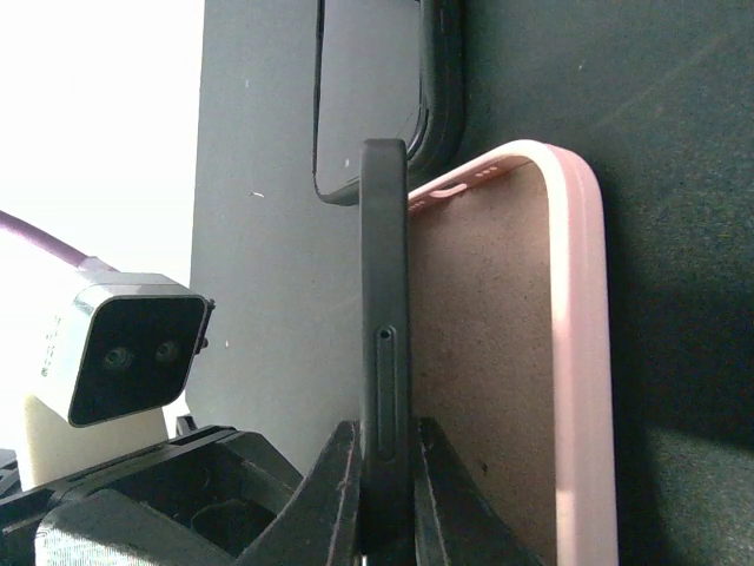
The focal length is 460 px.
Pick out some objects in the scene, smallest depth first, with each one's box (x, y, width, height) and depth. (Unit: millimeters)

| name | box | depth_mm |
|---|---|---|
| black smartphone | [359, 139, 56, 425] | 70 |
| pink phone case | [409, 140, 208, 426] | 103 |
| black smartphone | [312, 0, 151, 205] | 135 |

